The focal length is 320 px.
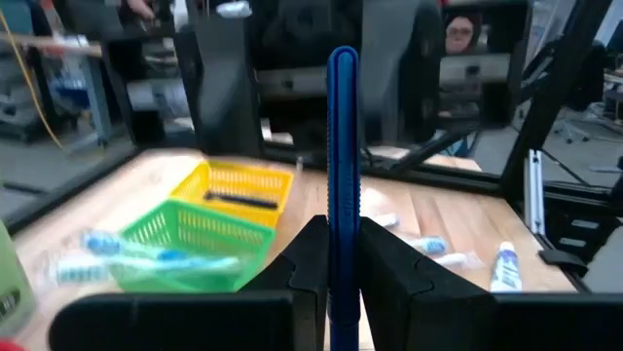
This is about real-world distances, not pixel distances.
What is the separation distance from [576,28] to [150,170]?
0.729m

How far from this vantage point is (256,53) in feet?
0.463

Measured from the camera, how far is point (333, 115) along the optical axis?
92 mm

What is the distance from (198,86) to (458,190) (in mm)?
606

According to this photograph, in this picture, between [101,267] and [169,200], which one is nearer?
[101,267]

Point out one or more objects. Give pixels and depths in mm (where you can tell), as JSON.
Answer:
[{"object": "slim blue stick", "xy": [342, 136], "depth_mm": 91}, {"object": "green tray", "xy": [185, 245]}, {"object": "yellow tray", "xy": [238, 190], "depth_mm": 508}]

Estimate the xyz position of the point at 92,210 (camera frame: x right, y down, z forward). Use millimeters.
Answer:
(-320, 46, 452)

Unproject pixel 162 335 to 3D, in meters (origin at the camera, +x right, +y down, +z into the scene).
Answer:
(-0.017, 0.018, 0.035)

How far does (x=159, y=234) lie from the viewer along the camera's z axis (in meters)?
0.381

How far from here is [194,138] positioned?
0.529 feet

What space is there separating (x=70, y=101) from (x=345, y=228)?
345.4 centimetres

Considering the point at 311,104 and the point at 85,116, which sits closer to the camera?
the point at 311,104

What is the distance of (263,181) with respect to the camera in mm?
504

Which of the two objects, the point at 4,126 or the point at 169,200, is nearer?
the point at 169,200

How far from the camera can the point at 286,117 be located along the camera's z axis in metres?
0.154

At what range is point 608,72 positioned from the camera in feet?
11.889

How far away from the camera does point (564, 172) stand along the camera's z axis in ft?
9.705

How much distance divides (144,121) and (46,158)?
2838 mm
